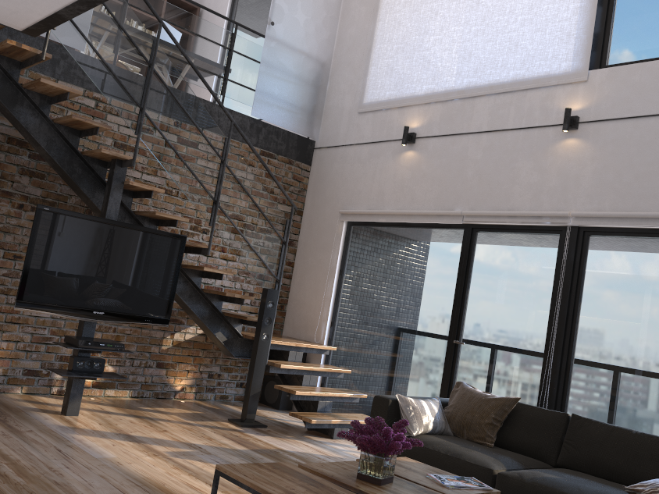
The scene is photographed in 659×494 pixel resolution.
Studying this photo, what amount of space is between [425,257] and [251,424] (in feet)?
7.09

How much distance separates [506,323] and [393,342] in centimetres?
125

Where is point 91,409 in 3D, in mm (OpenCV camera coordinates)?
(-1934, 1322, 5714)

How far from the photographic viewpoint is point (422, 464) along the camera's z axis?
12.5 ft

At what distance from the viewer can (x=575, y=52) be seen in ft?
18.1

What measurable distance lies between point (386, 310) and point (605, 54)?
2.97 m

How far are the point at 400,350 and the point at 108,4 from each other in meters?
3.81

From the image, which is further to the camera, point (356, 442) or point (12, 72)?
point (12, 72)

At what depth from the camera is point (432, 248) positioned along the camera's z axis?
20.9ft

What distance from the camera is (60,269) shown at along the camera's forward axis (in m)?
5.09

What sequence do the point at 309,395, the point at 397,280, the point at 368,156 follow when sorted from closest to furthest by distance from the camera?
1. the point at 309,395
2. the point at 397,280
3. the point at 368,156

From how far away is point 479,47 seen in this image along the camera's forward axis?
6285mm

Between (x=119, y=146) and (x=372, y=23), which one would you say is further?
(x=372, y=23)

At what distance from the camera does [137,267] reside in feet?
18.0

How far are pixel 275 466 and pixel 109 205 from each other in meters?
2.97

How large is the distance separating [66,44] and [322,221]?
10.8 ft

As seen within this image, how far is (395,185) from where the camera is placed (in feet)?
22.2

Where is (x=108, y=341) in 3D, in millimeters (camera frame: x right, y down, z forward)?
(-1670, 716, 5311)

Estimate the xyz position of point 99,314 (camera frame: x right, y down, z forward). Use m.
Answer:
(-1.74, 0.51, 5.30)

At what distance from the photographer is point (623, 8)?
5355mm

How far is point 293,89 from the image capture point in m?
7.52

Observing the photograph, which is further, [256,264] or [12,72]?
[256,264]

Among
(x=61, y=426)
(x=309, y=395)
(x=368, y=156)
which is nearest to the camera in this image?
(x=61, y=426)
